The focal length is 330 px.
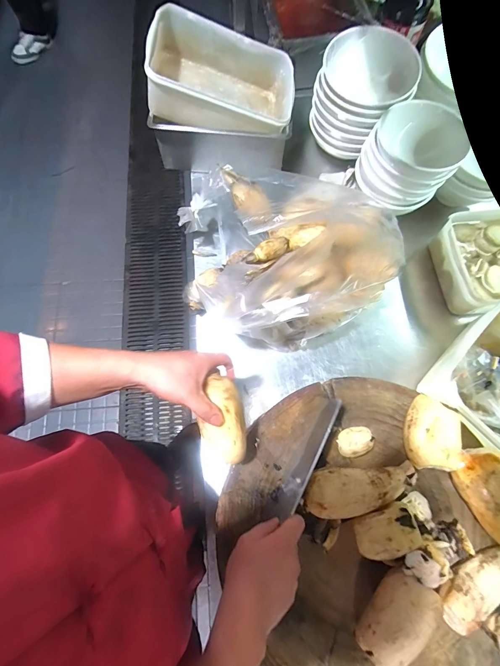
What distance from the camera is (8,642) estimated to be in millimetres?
178

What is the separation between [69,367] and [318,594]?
468 millimetres

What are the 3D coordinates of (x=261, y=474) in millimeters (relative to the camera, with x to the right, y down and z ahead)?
(19, 222, 511)

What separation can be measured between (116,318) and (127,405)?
402mm

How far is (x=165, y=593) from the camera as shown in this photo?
32.0 centimetres

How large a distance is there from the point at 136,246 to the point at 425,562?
159.6 cm

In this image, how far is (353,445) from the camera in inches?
19.61

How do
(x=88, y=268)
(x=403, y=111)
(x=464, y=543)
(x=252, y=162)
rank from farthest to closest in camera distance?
(x=88, y=268) > (x=252, y=162) > (x=403, y=111) > (x=464, y=543)

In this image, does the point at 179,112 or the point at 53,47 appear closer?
the point at 179,112

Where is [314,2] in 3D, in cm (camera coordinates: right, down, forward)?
(18.0, -93.0, 91.7)

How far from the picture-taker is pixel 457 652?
1.494 feet

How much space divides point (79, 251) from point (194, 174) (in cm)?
105.1

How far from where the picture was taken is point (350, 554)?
48.5 cm

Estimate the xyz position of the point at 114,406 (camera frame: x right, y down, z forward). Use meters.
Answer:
(-0.578, 0.312, 1.389)

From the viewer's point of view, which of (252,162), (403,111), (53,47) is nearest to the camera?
(403,111)

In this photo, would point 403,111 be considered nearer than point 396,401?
No

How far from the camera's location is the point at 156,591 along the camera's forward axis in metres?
0.308

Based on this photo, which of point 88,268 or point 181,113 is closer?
point 181,113

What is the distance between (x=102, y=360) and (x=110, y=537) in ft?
0.601

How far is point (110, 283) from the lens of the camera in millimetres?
1537

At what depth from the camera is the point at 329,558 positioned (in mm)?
487

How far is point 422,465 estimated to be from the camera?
0.490 metres

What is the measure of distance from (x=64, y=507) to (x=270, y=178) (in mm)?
595
